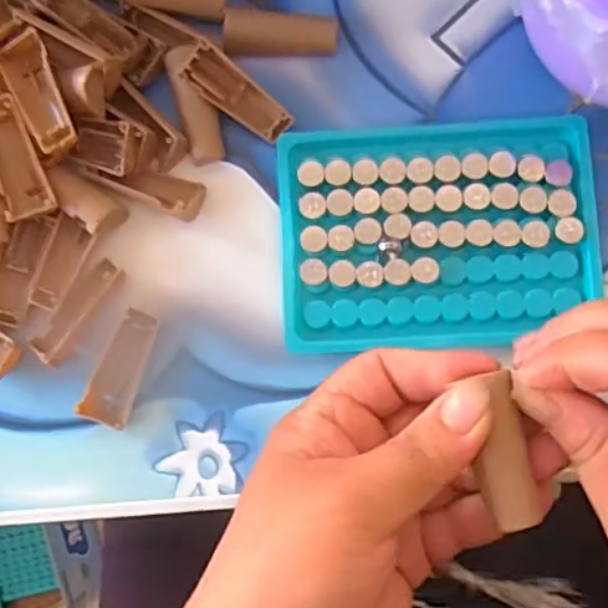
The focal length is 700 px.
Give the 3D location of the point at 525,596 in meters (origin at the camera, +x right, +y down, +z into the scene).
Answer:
(0.079, 0.104, 0.248)

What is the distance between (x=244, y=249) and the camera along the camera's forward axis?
0.306 meters

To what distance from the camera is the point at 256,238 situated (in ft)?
1.002

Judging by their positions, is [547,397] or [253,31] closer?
[547,397]

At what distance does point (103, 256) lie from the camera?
30.5 cm

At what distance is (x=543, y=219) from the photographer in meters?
0.290

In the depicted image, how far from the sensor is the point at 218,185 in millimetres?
311

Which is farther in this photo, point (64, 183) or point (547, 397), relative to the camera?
point (64, 183)

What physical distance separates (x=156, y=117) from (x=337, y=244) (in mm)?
95

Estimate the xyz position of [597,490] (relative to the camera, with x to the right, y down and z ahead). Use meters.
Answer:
(0.089, 0.057, 0.211)

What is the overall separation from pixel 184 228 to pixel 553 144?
163 mm

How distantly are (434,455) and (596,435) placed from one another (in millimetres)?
49

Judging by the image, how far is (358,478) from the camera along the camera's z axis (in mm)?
211

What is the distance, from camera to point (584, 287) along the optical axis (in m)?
0.290

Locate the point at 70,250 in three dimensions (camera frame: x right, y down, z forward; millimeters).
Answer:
(-101, -23, 304)

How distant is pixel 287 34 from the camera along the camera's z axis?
307 millimetres

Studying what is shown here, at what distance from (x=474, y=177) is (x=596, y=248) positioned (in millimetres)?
59

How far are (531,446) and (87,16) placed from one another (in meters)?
0.252

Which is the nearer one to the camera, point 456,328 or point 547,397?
point 547,397

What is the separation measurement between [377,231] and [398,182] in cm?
2.3

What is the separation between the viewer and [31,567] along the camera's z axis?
31.40 inches
